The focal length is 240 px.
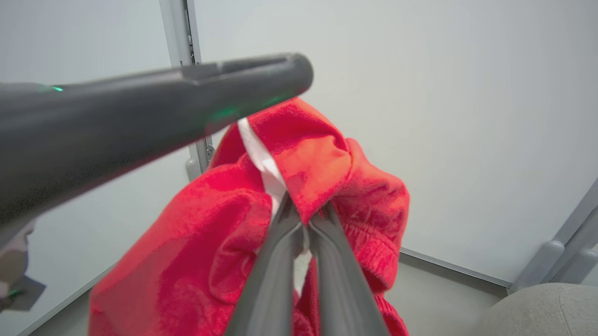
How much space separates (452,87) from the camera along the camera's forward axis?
0.45 meters

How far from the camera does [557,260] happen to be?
1.606ft

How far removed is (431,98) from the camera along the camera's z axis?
1.566 feet

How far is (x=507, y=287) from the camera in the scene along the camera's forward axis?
22.59 inches

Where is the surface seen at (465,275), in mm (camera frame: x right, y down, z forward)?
(477, 310, 672)

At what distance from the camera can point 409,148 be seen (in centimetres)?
53.7

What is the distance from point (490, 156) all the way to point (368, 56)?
32.2 centimetres

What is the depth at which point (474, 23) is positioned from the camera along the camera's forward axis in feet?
1.31

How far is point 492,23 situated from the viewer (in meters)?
0.39

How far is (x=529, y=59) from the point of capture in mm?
390

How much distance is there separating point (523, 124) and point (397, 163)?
0.24 meters

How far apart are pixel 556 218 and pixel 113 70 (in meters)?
0.95

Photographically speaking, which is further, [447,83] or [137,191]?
[137,191]

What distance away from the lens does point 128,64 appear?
47.9cm

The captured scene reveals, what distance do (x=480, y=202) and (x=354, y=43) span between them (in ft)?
1.45

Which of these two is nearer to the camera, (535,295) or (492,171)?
(535,295)

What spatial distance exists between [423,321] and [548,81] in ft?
1.83

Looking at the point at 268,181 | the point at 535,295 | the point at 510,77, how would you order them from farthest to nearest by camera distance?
the point at 510,77 → the point at 535,295 → the point at 268,181

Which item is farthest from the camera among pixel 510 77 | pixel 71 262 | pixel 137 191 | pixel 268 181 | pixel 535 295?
pixel 137 191

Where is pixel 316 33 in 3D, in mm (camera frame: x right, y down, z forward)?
(39, -293, 510)

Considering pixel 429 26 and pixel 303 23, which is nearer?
pixel 429 26

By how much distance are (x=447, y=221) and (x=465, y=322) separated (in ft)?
0.80

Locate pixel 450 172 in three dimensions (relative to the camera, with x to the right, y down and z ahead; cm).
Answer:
(33.4, 1.1, 52.1)
